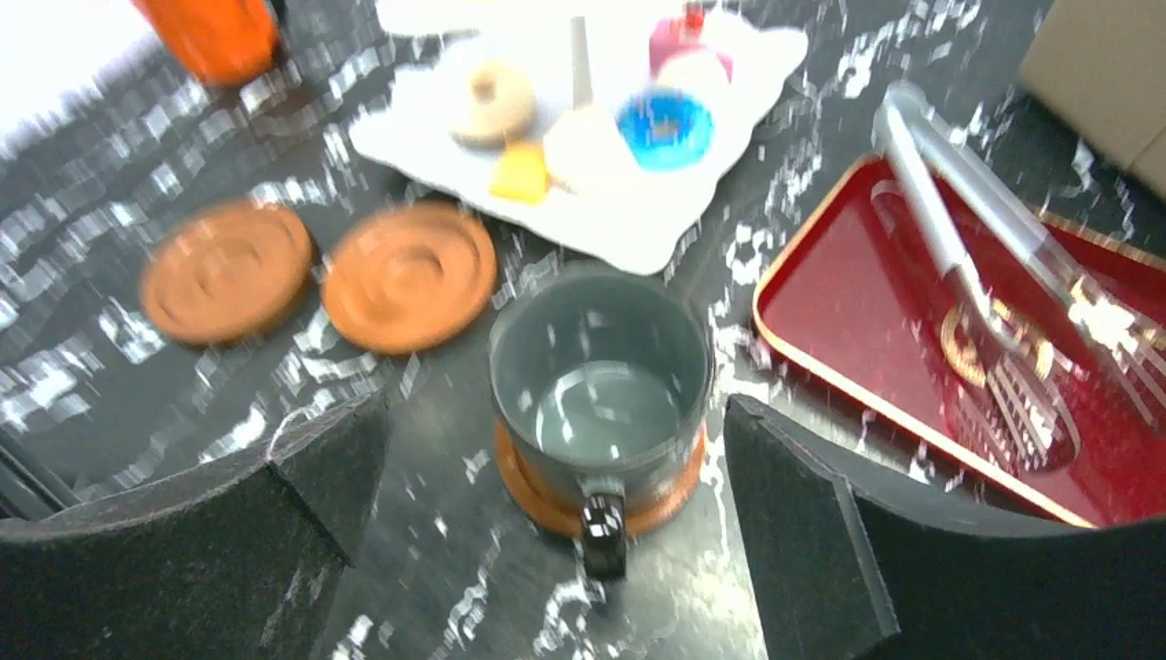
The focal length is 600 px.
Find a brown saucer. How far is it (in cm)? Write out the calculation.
Pixel: (406, 292)
Opposite edges: (323, 302), (495, 255)
Apparent size = sqrt((495 - 323)^2 + (302 - 255)^2) = 178 px
True size ≈ 10.9 cm
Distance = focal length * true size / apparent size = 600 * 10.9 / 178 = 36.7 cm
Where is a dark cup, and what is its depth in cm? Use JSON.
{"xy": [601, 351], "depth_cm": 29.1}
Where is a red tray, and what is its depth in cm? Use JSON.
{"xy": [851, 301], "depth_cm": 34.4}
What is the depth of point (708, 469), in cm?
30.5
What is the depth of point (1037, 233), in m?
0.32
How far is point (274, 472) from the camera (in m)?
0.09
